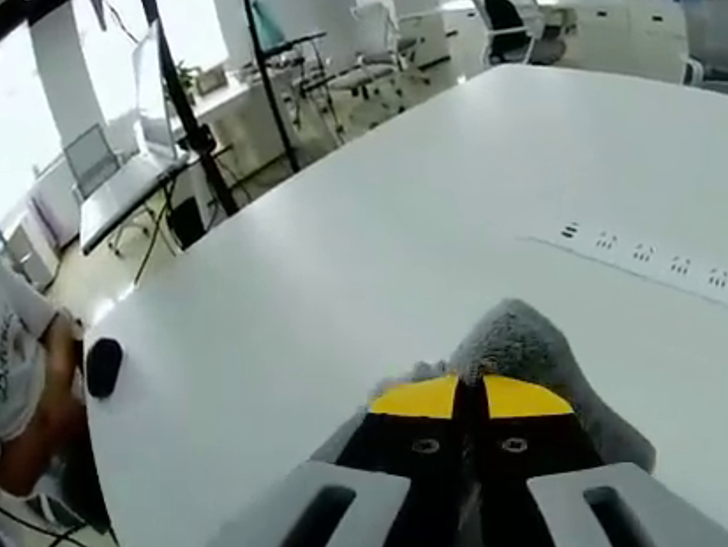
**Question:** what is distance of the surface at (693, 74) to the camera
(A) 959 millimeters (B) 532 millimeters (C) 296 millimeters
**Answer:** A

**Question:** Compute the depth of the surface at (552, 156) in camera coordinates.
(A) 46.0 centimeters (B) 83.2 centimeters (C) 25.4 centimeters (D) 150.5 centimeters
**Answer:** A

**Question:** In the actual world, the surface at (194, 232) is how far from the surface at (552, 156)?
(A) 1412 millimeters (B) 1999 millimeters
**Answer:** B

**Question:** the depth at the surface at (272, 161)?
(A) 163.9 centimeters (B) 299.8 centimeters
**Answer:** B

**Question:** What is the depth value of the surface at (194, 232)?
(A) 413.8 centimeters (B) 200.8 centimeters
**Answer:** B

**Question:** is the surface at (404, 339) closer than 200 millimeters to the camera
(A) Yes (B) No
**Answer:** B

